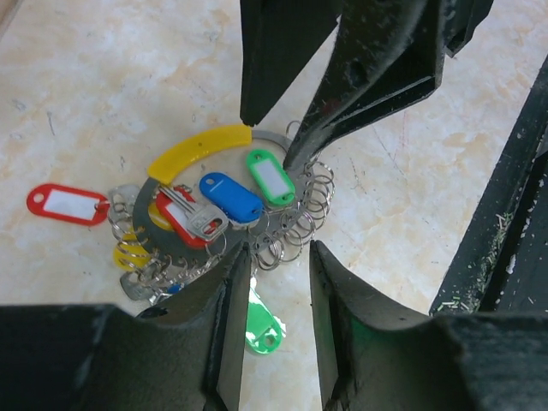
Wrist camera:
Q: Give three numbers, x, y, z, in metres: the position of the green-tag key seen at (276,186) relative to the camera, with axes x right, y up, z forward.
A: -0.001, 0.014, 0.235
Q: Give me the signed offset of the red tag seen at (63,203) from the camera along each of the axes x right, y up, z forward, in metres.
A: -0.134, 0.002, 0.207
